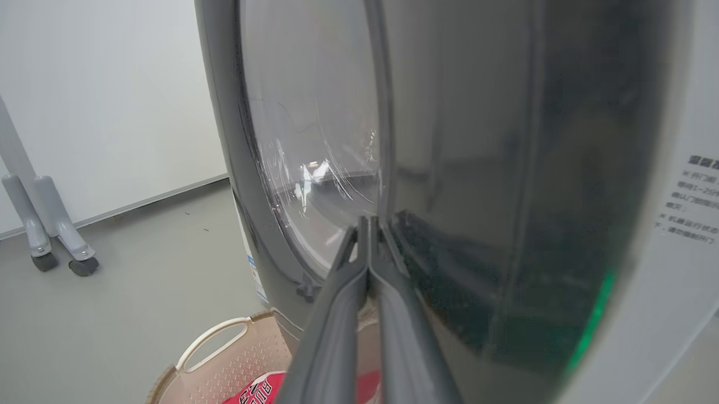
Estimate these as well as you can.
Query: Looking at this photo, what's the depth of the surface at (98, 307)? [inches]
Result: 23.6 in
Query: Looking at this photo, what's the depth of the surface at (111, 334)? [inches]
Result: 21.4 in
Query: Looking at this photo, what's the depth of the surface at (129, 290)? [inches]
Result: 25.5 in
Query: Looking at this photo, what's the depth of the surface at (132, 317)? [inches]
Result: 23.0 in
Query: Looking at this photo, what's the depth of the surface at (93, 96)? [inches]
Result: 28.1 in
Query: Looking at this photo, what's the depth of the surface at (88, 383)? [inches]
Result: 17.9 in
